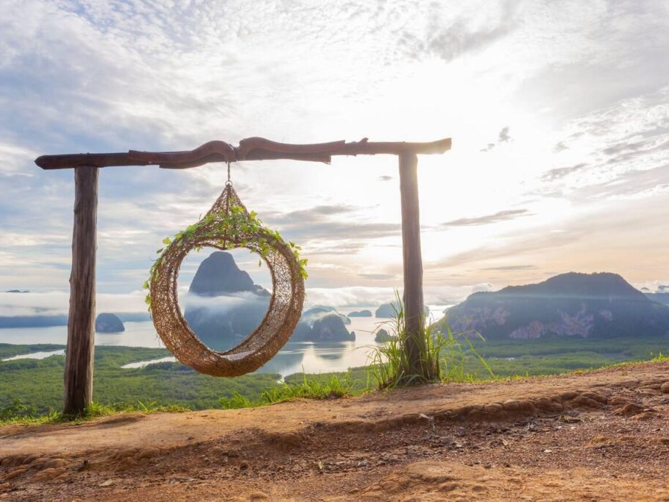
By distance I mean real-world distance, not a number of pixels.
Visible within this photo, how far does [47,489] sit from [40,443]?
972mm

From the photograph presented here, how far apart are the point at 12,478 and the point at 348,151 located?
429cm

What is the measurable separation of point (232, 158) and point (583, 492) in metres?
4.59

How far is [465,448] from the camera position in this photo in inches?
125

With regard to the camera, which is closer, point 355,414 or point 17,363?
point 355,414

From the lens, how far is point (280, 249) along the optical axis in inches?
208

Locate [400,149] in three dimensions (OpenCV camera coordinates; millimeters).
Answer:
(772, -1180, 5727)

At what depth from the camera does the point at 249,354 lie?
509 cm

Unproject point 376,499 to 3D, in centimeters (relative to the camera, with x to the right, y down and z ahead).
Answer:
(21, 122, 241)

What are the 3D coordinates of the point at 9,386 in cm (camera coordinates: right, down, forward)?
(-2345, 978, 3542)

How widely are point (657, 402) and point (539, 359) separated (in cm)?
5795

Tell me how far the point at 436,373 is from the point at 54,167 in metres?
4.89

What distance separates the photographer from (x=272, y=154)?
5652mm

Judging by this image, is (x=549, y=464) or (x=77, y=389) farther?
(x=77, y=389)

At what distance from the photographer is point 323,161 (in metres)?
5.74

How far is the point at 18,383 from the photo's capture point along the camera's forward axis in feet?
122

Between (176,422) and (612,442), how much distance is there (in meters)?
3.38

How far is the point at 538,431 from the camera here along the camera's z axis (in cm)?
331

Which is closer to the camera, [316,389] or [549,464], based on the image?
[549,464]

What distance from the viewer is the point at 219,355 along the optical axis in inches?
200

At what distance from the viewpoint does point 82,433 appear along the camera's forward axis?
431cm

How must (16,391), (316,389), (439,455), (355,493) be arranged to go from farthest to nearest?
1. (16,391)
2. (316,389)
3. (439,455)
4. (355,493)

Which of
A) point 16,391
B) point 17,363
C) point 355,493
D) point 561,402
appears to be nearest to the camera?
point 355,493
